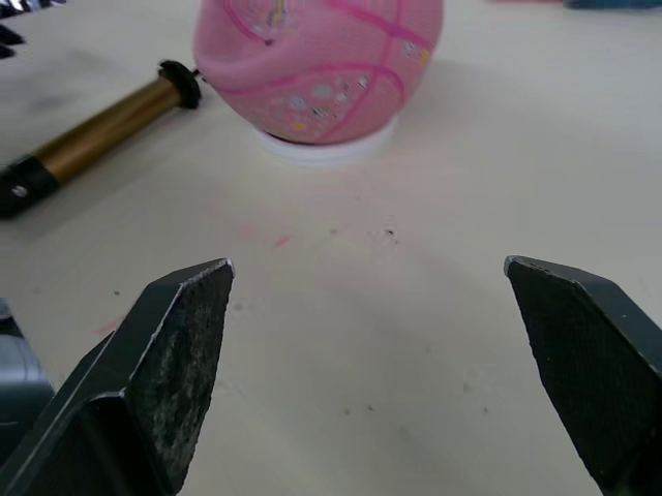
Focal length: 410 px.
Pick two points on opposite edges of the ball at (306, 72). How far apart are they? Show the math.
Physical size ~ 14.4 cm
Edges: (201, 72), (423, 72)
Size in the image = 423 - 201 = 222 px
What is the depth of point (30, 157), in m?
0.290
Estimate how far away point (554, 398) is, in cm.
8.1
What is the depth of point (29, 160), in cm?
28.9
